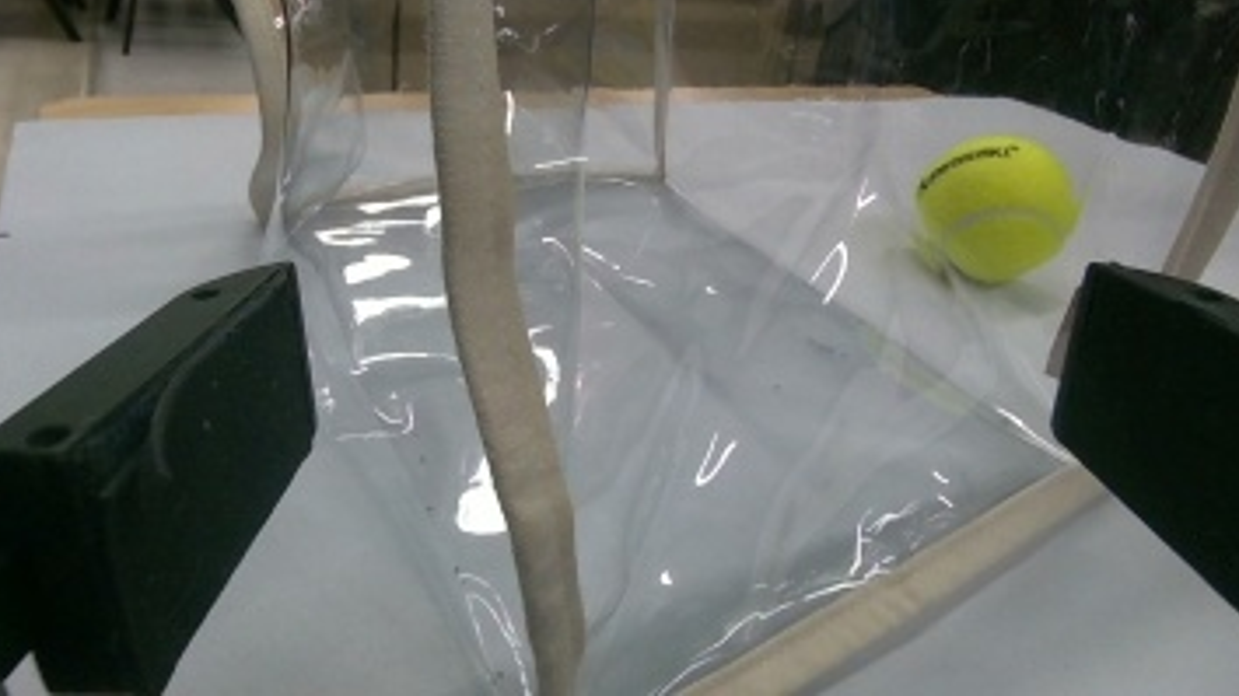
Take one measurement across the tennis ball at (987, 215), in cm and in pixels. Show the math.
True size ≈ 6.3 cm
Edges: (947, 256), (1051, 152)
Size in the image = √((1051 - 947)² + (256 - 152)²) = 147 px
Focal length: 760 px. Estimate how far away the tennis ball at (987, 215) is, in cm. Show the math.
Distance = focal length · true size / size in the image = 760 · 6.3 / 147 = 32.6 cm
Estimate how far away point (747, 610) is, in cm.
18.0
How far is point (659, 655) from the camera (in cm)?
16.7
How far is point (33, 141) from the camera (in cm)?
34.3
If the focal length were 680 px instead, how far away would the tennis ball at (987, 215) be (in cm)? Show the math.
Distance = focal length · true size / size in the image = 680 · 6.3 / 147 = 29.1 cm
